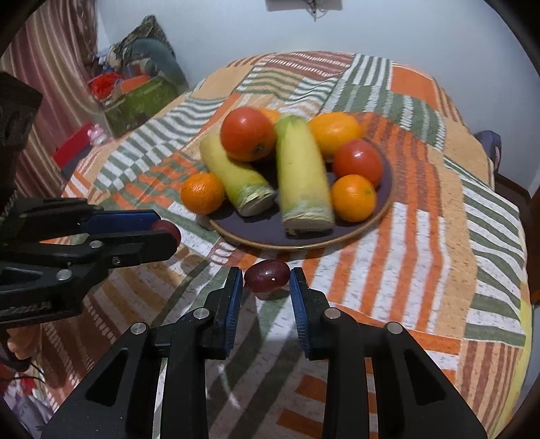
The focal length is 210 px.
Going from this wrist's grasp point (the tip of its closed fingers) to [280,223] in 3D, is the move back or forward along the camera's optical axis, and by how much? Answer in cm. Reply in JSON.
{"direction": "forward", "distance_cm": 4.1}

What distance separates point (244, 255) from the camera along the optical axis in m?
0.164

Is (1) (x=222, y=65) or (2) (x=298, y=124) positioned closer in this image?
(2) (x=298, y=124)

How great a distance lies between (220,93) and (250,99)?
9.1 centimetres

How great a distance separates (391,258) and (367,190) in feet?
0.172

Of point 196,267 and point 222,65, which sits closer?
point 196,267

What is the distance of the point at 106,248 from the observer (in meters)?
0.081

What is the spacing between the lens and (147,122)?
1.071ft

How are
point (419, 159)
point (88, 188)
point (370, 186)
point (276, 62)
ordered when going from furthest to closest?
point (276, 62) > point (88, 188) > point (419, 159) > point (370, 186)

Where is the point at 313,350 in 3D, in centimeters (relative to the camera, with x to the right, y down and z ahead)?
(1.8, 4.6, 6.5)

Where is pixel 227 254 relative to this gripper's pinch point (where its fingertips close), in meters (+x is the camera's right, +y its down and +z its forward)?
(-0.031, -0.012, 0.040)

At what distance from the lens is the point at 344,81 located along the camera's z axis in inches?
12.70

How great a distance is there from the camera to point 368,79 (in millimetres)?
319

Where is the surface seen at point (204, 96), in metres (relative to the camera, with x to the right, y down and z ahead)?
(-0.133, -0.285, 0.389)

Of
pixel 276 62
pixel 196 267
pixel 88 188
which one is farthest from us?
pixel 276 62

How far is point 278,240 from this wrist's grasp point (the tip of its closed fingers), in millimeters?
35

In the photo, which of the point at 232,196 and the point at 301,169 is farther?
the point at 232,196

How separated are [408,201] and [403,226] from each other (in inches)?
1.27

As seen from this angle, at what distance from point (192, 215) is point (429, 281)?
216 millimetres

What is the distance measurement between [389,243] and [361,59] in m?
0.520

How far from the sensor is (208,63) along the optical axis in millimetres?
1081

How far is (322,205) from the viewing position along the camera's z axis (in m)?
0.131

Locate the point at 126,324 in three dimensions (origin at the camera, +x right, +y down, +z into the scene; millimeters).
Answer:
(-111, 81, 127)

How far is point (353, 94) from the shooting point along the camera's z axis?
29.7cm

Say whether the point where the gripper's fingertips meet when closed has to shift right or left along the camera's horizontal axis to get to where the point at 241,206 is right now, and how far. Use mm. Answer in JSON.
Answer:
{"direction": "left", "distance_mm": 19}

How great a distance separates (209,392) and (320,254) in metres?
0.121

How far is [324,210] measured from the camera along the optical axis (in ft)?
0.428
